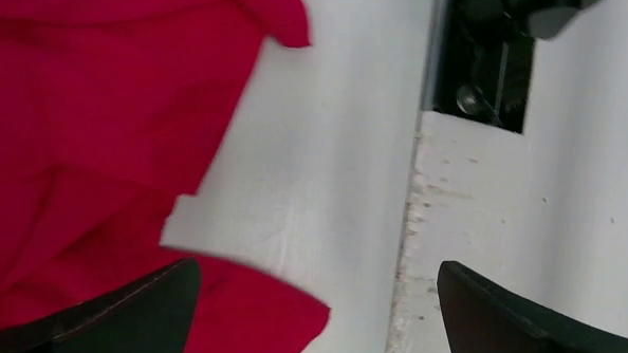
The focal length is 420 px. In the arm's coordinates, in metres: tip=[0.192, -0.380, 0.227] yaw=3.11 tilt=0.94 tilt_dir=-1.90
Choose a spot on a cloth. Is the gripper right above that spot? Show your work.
Cloth: pixel (107, 119)
Going straight down, the gripper lands at: (236, 240)
Gap right in the image ≈ -0.091 m
Gap up in the image ≈ 0.085 m
Image right, in the arm's axes = (cos(yaw), sin(yaw)) = (cos(3.11), sin(3.11)) = (-1.000, 0.032)
Image up, in the arm's axes = (-sin(yaw), cos(yaw)) = (-0.032, -1.000)
Move = gap right × image right + gap up × image up = -0.091 × (-1.000, 0.032) + 0.085 × (-0.032, -1.000) = (0.088, -0.088) m
Goal = tip + move = (0.192, -0.380) + (0.088, -0.088) = (0.280, -0.468) m
Distance to move = √(0.088² + (-0.088)²) = 0.124 m
Lined up (within 0.02 m)? 0.124 ≥ 0.02, so no
